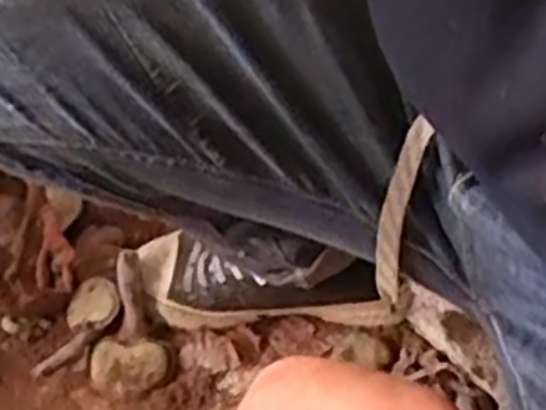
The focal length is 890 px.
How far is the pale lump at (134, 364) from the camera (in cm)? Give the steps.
Endpoints: (89, 368), (169, 367)
Real size ≈ 6.3 cm
Apparent size = sqrt((169 - 89)^2 + (368 - 367)^2) = 80 px
Distance from the camera = focal length * real size / apparent size = 890 * 6.3 / 80 = 70.1 cm
